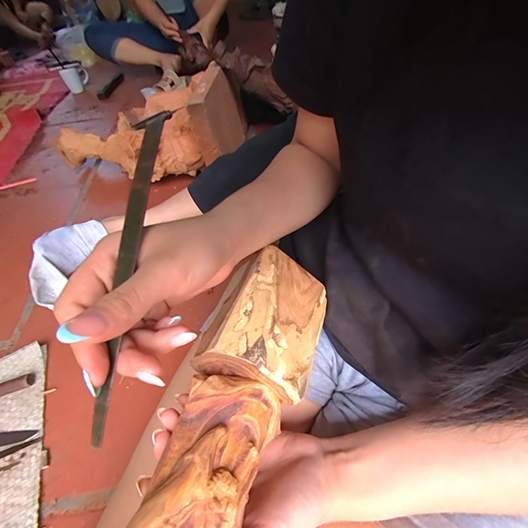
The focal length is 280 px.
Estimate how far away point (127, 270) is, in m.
0.16
